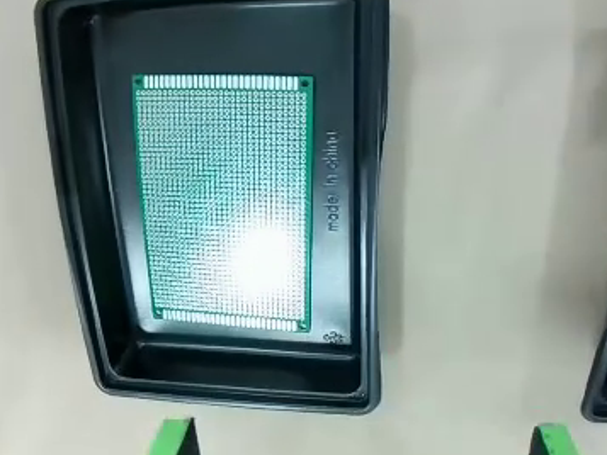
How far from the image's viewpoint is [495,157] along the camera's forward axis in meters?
0.244

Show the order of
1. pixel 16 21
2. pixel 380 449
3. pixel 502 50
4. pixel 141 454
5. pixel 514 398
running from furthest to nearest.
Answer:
pixel 141 454, pixel 380 449, pixel 514 398, pixel 16 21, pixel 502 50

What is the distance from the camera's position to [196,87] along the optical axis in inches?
10.01

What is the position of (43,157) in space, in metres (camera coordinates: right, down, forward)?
(-0.128, -0.036, 0.279)

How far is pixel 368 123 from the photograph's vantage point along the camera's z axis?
0.723ft

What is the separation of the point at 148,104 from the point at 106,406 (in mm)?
178

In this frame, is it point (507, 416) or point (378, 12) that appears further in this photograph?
point (507, 416)

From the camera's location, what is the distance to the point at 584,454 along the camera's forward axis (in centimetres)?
28.9

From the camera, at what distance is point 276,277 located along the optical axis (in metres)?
0.281

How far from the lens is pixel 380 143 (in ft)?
0.720

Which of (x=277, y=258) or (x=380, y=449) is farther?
(x=380, y=449)

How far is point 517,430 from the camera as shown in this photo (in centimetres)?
29.0

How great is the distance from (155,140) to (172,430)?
165 mm

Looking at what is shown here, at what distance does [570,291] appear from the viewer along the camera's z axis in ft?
0.848

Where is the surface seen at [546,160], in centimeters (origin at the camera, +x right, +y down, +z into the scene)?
(10.1, -2.9, 24.0)

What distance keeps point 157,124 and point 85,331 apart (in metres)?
0.102

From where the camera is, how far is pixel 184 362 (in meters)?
0.292

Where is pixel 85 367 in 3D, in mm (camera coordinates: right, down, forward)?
(-123, 77, 322)

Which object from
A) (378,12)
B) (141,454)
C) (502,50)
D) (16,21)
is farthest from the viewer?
(141,454)

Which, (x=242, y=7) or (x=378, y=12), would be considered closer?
(x=378, y=12)

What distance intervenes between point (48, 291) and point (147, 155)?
101 mm

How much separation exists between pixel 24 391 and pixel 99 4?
9.35 inches

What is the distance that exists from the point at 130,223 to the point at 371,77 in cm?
13.8
